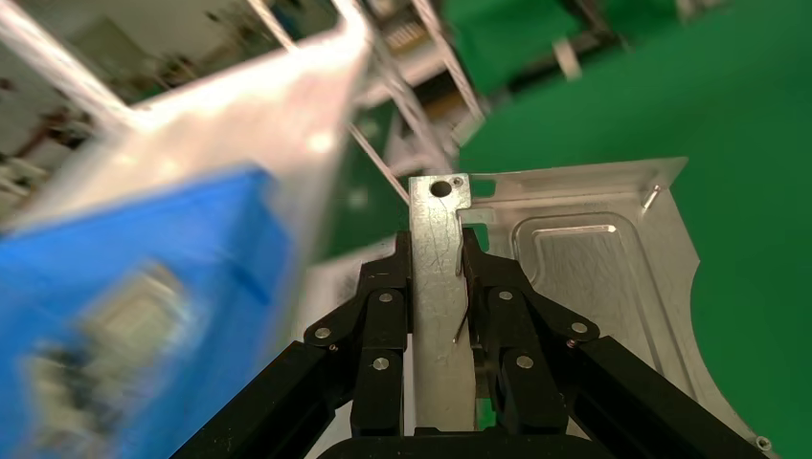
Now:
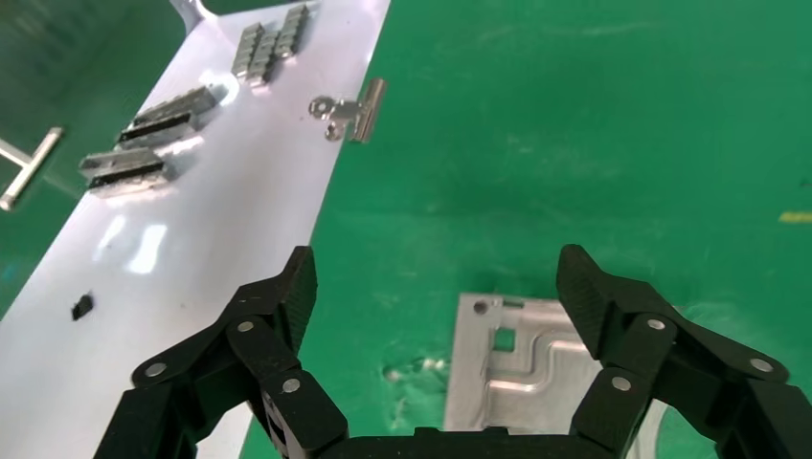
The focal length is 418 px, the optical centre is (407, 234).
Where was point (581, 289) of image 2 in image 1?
on the gripper
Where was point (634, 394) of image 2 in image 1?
on the gripper
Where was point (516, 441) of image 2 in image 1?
on the gripper
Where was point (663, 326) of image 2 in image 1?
on the gripper
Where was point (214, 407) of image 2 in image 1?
on the gripper
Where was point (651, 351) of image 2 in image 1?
on the gripper
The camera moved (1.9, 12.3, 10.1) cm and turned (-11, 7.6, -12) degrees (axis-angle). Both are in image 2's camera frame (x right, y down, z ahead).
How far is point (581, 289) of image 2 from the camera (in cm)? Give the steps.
Match in image 1: it moves with the camera, so can't triangulate
Estimated depth: about 13.5 cm
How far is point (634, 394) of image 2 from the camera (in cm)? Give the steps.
Match in image 1: it moves with the camera, so can't triangulate
Estimated depth: about 8.4 cm
